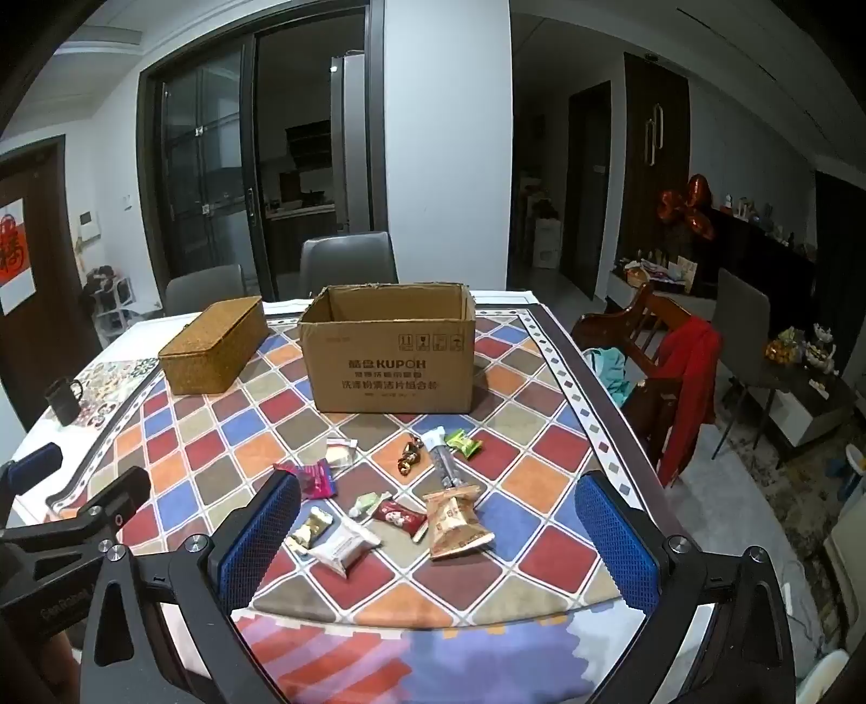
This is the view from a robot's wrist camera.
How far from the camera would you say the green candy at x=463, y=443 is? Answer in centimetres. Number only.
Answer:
42.2
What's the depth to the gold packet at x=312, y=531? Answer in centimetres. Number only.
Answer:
31.6
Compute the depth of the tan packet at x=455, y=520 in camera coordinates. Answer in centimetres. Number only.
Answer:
30.6
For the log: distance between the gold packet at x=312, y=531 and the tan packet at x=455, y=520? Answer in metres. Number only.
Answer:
0.157
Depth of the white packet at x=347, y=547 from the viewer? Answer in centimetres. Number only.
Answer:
28.6
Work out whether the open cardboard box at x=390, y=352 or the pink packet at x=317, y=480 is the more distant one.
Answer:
open cardboard box
